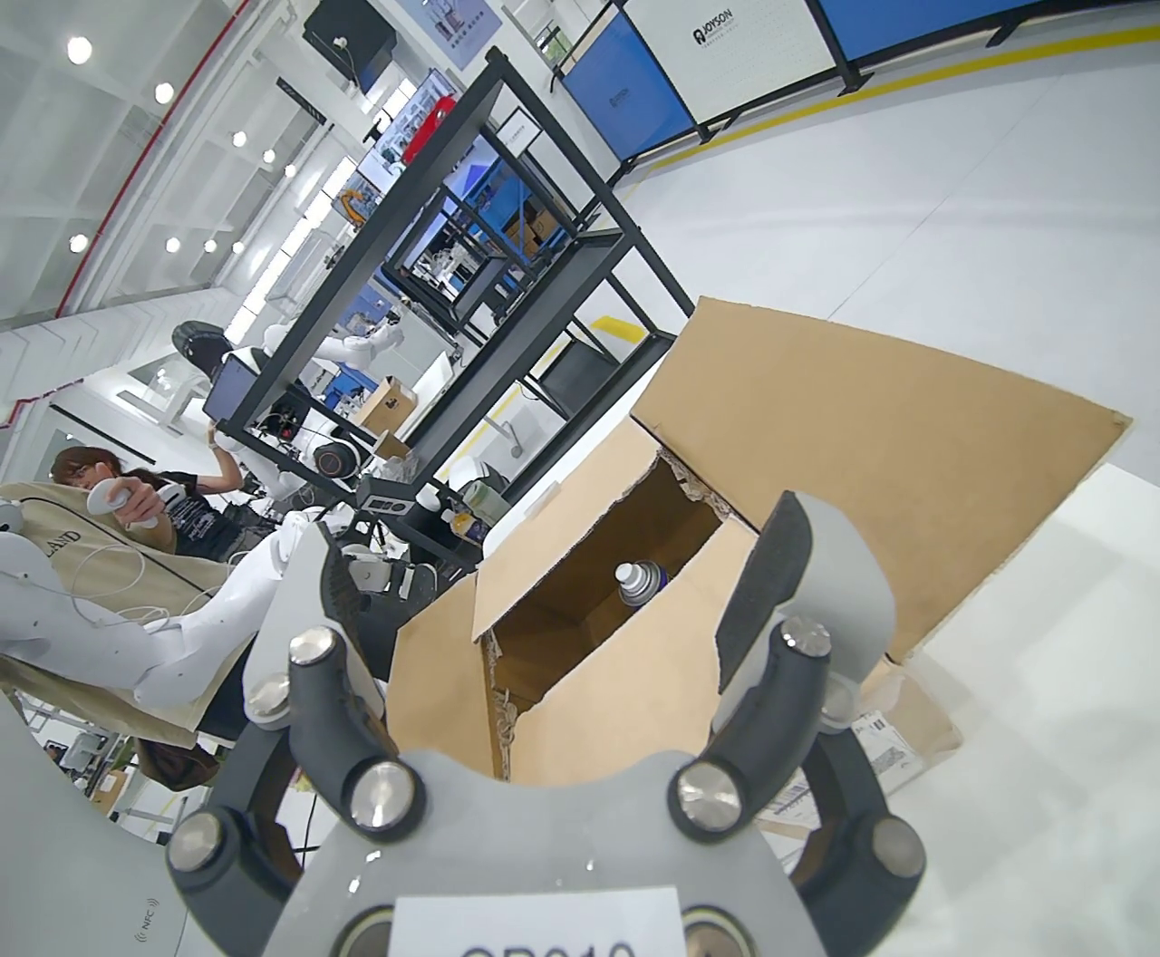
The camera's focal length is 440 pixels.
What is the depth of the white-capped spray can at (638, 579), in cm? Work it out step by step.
Real size: about 3.7 cm
Edge pixels: (620, 593), (657, 565)
Size in the image = sqrt((657 - 620)^2 + (593 - 565)^2) = 46 px
Depth = focal length * real size / size in the image = 440 * 3.7 / 46 = 35.4 cm
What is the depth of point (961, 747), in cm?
24.5
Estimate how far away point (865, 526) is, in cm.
19.4
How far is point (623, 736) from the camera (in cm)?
23.5
